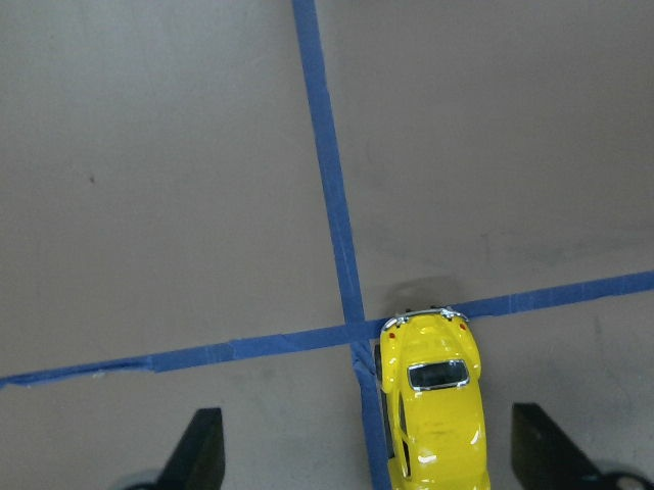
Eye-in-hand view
fingers to the yellow beetle car located at (435, 408) how far
Tell me briefly. Answer: Something like 62mm.
